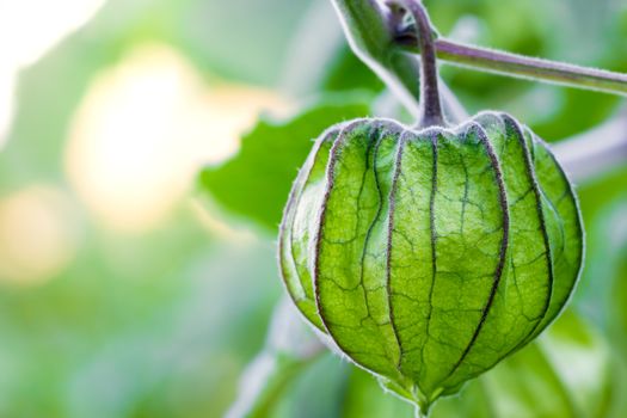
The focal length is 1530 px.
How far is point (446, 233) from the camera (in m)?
0.178
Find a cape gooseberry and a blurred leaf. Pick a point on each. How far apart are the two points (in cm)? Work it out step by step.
Cape gooseberry: pixel (430, 246), depth ~ 17.8 cm
Blurred leaf: pixel (274, 160), depth ~ 24.1 cm
Difference across the image ~ 2.3 cm
Depth difference = 24.1 - 17.8 = 6.3 cm
Total distance = sqrt(difference across the image**2 + depth difference**2) = sqrt(2.3**2 + 6.3**2) = 6.7 cm
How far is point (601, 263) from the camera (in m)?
0.307
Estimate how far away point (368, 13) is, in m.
0.185
